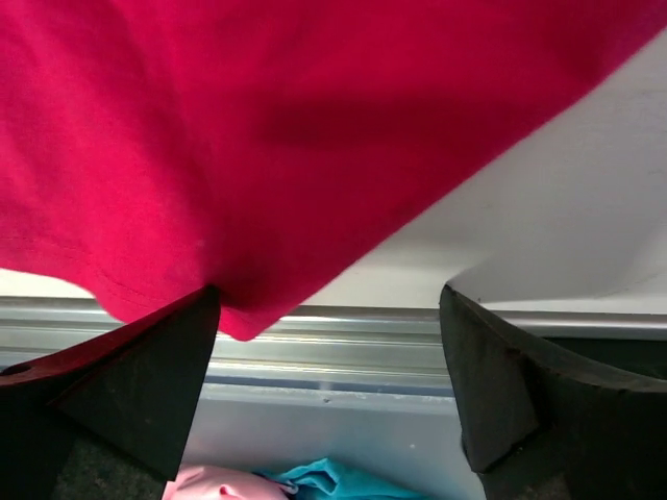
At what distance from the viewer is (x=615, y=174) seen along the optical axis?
10.2 cm

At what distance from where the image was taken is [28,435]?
0.199ft

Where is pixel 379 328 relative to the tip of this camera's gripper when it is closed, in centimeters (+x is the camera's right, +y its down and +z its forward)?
(2.1, 1.5, 1.8)

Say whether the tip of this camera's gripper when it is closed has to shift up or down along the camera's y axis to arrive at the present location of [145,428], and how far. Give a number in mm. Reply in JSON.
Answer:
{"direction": "down", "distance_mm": 24}

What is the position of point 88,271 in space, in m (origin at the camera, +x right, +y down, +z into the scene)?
(-0.097, 0.009, 0.155)

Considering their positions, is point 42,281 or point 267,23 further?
point 42,281

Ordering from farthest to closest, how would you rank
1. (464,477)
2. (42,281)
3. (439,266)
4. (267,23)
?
(464,477) → (42,281) → (439,266) → (267,23)

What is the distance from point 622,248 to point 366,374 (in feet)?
0.399

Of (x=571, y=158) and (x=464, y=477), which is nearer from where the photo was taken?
(x=571, y=158)

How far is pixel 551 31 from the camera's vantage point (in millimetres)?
80

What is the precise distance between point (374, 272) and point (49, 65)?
0.107m

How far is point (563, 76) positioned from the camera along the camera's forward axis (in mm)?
85

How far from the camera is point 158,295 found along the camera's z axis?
15.5 cm

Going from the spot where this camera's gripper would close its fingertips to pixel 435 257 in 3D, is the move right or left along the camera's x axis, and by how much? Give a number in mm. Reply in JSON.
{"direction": "right", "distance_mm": 35}

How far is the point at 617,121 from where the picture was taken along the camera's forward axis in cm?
9.1

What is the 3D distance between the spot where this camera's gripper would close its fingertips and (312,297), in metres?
0.011

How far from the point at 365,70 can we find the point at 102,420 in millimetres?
90

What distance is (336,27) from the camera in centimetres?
8.4

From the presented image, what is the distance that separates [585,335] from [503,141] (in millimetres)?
98

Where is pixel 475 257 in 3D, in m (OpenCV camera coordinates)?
(0.043, 0.003, 0.130)

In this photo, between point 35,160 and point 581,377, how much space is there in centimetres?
15.1

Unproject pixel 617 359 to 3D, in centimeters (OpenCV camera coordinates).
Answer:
(10.2, 4.2, 15.0)

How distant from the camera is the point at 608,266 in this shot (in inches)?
4.95

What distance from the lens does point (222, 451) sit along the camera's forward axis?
32.2 cm

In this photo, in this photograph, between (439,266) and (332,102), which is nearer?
(332,102)

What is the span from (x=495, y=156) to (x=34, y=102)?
0.119 metres

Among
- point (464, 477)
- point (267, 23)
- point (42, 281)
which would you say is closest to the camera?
point (267, 23)
